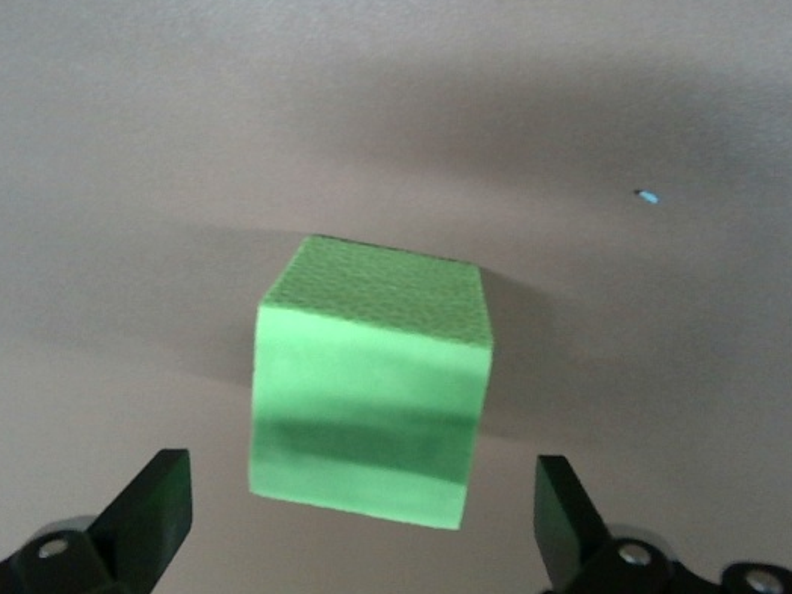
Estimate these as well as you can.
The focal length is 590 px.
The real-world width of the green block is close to 6 centimeters.
